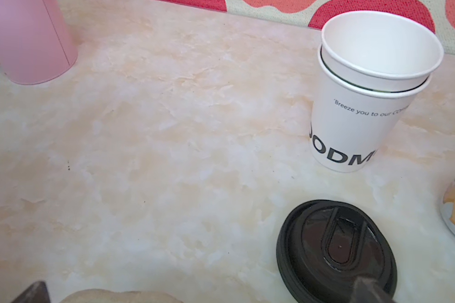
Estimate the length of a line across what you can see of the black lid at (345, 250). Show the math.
Real size ≈ 8.4 cm
Edge pixels: (288, 289), (377, 229)
Apparent size = √((377 - 288)² + (289 - 229)²) = 107 px
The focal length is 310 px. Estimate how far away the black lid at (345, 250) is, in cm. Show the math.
Distance from the camera = focal length · real size / apparent size = 310 · 8.4 / 107 = 24.3 cm
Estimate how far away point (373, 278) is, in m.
0.224
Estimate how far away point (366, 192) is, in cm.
29.8
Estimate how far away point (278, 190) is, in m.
0.307
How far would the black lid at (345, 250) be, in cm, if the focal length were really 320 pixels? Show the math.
Distance from the camera = focal length · real size / apparent size = 320 · 8.4 / 107 = 25.1 cm
